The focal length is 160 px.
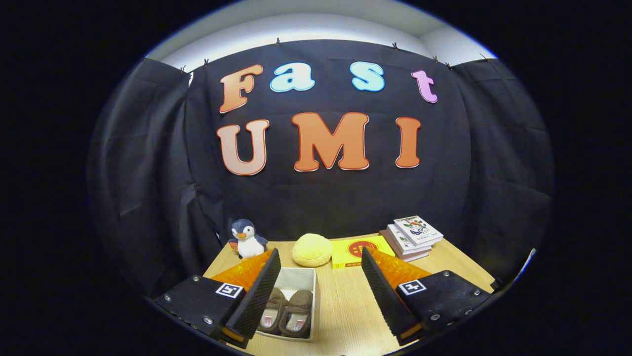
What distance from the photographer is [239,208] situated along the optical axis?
2.755ft

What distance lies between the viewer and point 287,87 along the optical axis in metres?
0.664

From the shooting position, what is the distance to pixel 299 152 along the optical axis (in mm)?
737

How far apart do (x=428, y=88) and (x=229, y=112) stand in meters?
1.180

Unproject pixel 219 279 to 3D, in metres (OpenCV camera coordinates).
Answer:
(-0.069, 0.075, 0.076)

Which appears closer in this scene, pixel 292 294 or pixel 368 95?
pixel 292 294

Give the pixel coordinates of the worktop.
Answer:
(345, 306)

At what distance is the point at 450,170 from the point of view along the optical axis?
775mm

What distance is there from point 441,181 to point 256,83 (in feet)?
4.143

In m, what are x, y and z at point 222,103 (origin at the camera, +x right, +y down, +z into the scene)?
(-0.563, -0.535, 0.688)

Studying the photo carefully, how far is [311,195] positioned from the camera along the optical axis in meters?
0.800

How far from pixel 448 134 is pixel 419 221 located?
25.35 inches

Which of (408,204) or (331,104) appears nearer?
(331,104)

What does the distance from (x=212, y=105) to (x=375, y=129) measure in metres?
0.942

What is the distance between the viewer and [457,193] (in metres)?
0.788

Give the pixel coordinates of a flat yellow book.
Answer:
(359, 251)

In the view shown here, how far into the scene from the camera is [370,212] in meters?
0.828

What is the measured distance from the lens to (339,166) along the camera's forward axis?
75.9 centimetres

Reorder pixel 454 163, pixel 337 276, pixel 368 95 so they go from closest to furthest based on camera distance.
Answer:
pixel 337 276 → pixel 368 95 → pixel 454 163
